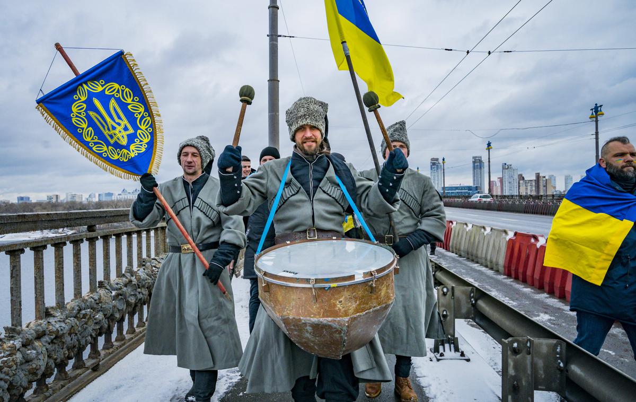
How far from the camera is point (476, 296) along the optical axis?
3.34 metres

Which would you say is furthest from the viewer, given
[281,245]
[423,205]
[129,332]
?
[129,332]

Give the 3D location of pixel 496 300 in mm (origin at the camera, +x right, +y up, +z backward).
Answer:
(1324, -739, -2938)

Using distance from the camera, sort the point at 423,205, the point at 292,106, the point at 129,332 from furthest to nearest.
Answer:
the point at 129,332, the point at 423,205, the point at 292,106

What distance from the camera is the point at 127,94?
3.00 meters

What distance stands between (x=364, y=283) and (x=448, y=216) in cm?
2717

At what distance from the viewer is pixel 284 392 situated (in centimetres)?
330

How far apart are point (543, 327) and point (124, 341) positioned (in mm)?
3700

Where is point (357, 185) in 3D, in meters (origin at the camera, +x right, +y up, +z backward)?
(0.27, 0.11, -2.70)

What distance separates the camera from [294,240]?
2389mm

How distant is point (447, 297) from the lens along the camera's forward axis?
355 centimetres

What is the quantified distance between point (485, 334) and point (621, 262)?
6.24ft

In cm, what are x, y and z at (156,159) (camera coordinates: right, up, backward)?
(-126, 32, -310)

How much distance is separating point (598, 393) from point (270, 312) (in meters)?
1.59

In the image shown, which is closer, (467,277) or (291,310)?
(291,310)

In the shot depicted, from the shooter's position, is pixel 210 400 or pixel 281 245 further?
pixel 210 400

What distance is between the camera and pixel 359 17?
3275 mm

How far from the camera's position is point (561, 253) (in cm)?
347

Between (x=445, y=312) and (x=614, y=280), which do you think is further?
(x=445, y=312)

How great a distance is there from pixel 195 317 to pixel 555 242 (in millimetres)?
3128

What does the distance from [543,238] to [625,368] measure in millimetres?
4087

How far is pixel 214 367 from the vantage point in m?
2.92

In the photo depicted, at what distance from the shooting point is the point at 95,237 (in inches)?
139
